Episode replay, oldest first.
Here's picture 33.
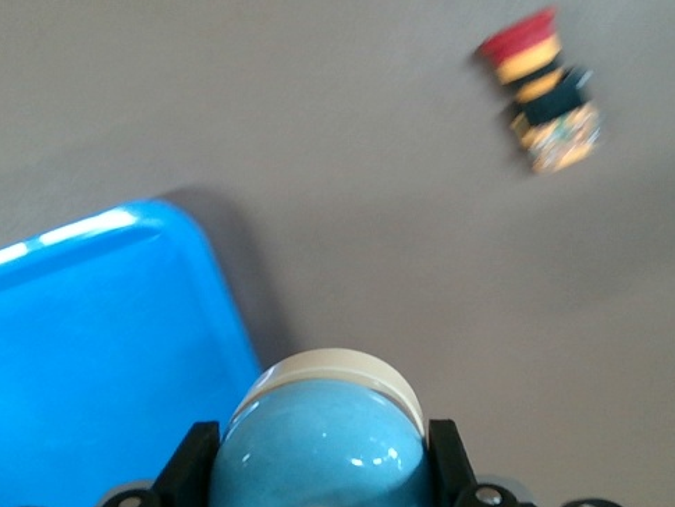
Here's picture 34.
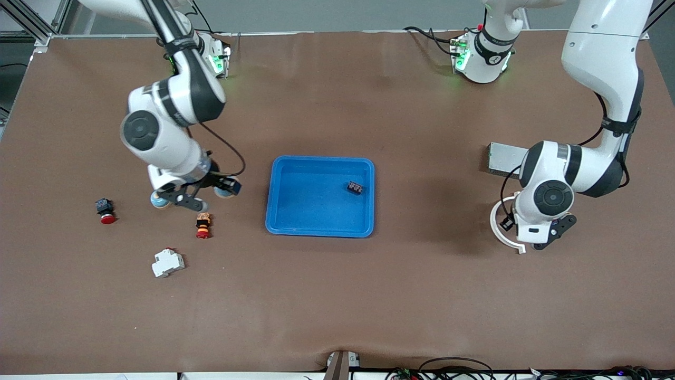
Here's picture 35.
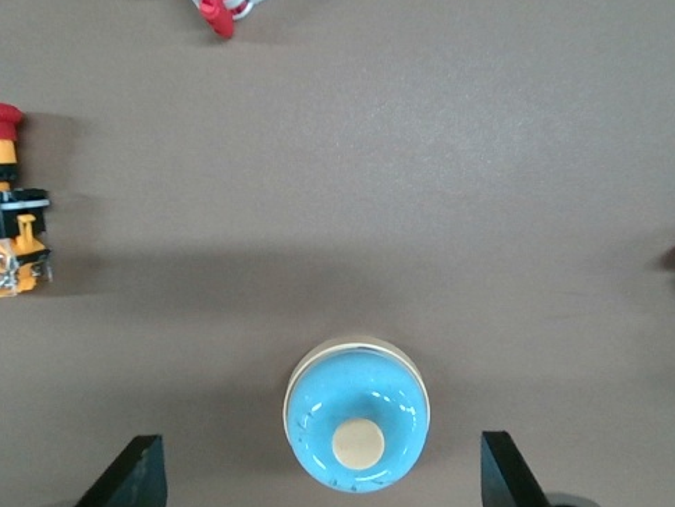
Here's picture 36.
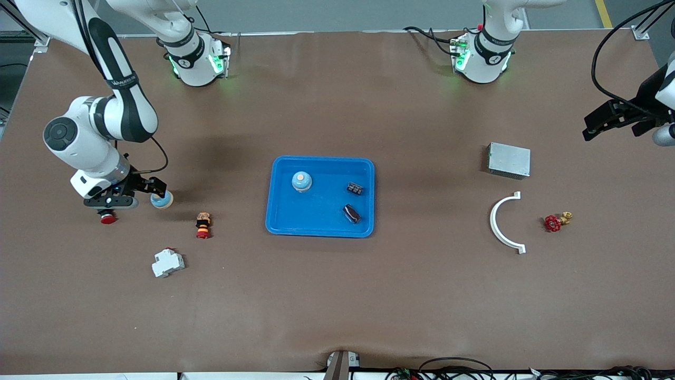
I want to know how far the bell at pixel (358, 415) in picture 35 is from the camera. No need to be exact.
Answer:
around 21 cm
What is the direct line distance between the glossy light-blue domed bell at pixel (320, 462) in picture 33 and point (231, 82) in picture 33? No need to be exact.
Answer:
around 24 cm
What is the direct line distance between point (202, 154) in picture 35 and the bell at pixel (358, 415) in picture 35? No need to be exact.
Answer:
around 13 cm
